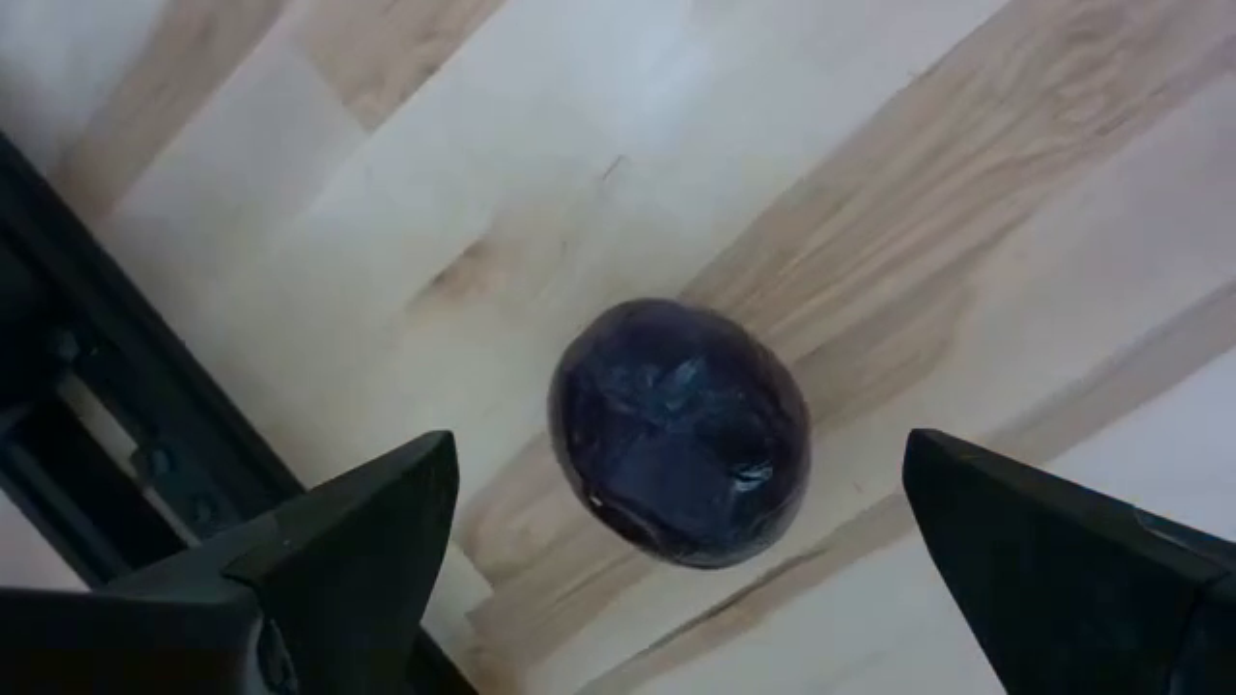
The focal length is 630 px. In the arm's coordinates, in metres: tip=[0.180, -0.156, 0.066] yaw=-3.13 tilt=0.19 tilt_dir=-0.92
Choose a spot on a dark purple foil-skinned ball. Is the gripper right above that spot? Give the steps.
Dark purple foil-skinned ball: at (719, 441)
Going straight down, the gripper lands at: (688, 397)
Offset right in the picture ≈ 0.008 m
Offset up in the picture ≈ -0.011 m
Picture right, in the arm's axes = (cos(yaw), sin(yaw)) = (cos(-3.13), sin(-3.13)) = (-1.000, -0.012)
Picture up, in the arm's axes = (-sin(yaw), cos(yaw)) = (0.012, -1.000)
Move = offset right × picture right + offset up × picture up = 0.008 × (-1.000, -0.012) + (-0.011) × (0.012, -1.000) = (-0.008, 0.011) m
New position = tip + move = (0.180, -0.156) + (-0.008, 0.011) = (0.172, -0.145) m
Length of the move = √((-0.008)² + 0.011²) = 0.014 m
Lined up (within 0.02 m)? 0.014 < 0.02, so yes
